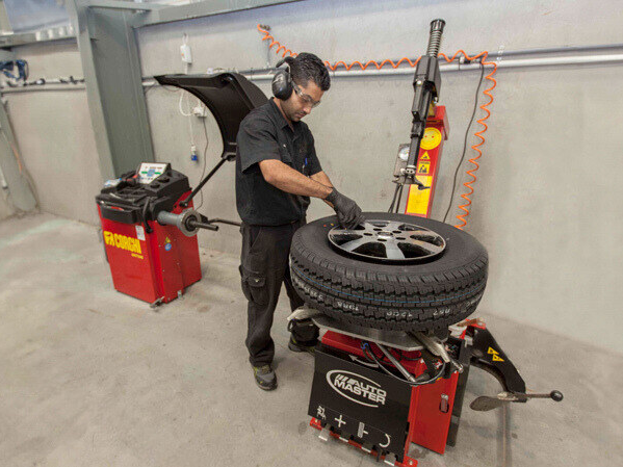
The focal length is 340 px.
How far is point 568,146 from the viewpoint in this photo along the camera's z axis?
5.64 ft

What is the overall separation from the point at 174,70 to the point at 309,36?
4.16 feet

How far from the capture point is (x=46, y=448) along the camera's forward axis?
1.40 metres

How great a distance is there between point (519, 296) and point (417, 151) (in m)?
1.38

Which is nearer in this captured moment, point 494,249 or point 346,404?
point 346,404

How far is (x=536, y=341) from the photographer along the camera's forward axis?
6.36 ft

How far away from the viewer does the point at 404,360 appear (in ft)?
3.68

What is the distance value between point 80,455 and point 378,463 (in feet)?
3.75

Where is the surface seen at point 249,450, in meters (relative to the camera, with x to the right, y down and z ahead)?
(-0.24, 0.85, 1.35)

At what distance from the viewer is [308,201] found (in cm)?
164

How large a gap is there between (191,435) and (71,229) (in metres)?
3.28

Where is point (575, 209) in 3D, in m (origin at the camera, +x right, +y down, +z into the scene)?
(1.44, -0.13, 1.78)

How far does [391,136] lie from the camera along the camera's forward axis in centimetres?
213

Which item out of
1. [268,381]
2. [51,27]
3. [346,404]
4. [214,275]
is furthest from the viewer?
[51,27]

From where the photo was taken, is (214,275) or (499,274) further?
(214,275)

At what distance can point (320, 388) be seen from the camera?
4.09 ft

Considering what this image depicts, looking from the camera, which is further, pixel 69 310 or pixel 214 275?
pixel 214 275

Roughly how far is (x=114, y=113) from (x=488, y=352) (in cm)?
309

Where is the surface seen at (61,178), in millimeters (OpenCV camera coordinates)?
(-2724, -604, 3915)

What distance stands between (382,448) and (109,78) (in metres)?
3.12

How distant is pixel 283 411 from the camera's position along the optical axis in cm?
153

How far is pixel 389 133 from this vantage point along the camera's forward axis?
2136mm

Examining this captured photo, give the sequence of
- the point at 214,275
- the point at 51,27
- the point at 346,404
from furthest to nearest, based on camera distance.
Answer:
1. the point at 51,27
2. the point at 214,275
3. the point at 346,404
